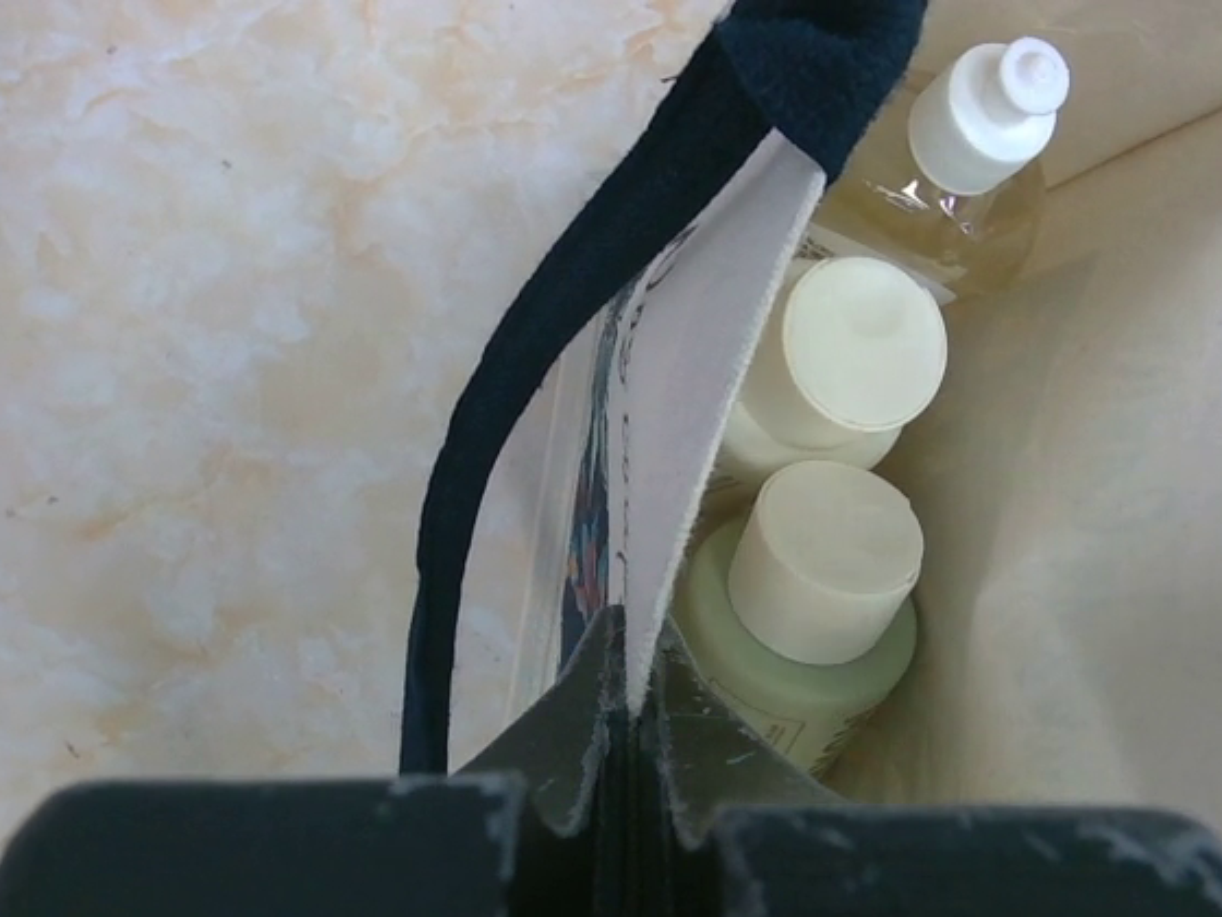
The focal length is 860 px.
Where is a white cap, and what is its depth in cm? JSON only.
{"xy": [976, 136], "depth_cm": 19.8}
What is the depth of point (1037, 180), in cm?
23.7
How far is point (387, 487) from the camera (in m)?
0.337
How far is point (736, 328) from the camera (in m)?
0.116
